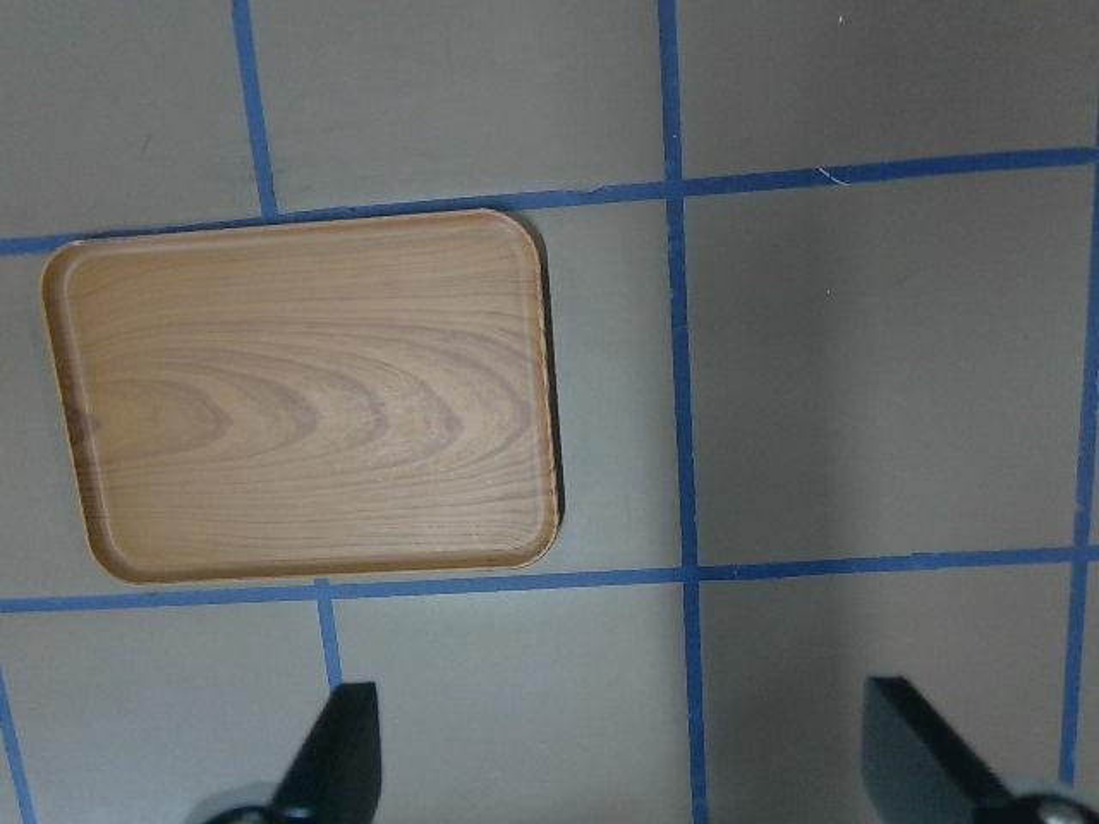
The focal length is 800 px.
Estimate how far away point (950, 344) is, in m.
0.477
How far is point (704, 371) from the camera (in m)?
0.489
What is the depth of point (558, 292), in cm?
48.4
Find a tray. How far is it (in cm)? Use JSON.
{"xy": [311, 399], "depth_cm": 50.5}
